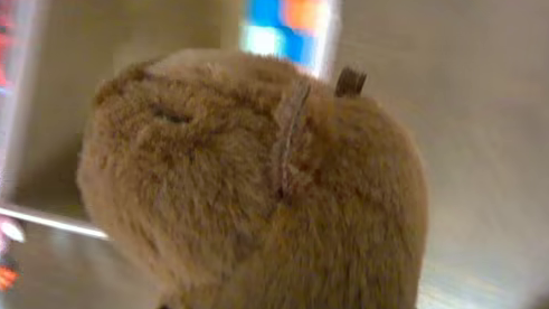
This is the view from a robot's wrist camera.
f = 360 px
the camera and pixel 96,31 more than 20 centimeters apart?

yes

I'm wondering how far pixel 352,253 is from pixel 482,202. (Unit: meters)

0.255 meters

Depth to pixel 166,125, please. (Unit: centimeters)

7.8 centimeters

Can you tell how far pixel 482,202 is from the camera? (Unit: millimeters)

275 millimeters

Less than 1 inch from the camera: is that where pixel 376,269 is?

no

